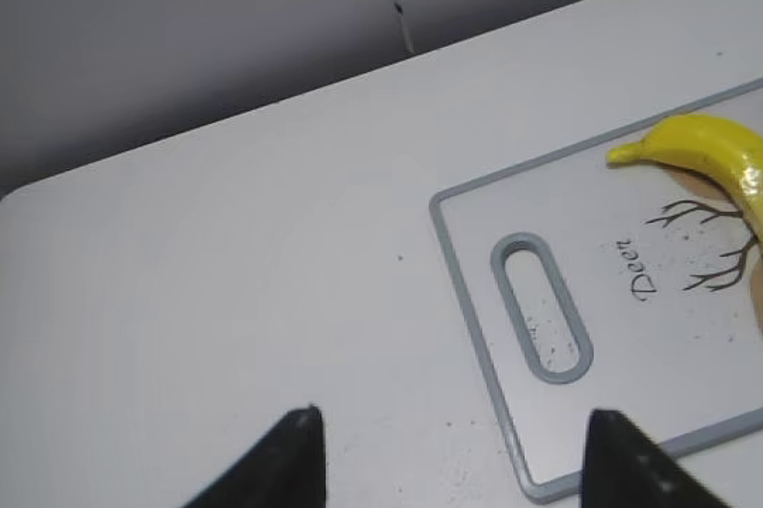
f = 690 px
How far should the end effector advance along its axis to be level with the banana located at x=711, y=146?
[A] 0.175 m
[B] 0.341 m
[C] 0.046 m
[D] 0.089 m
B
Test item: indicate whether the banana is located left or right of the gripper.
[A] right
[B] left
A
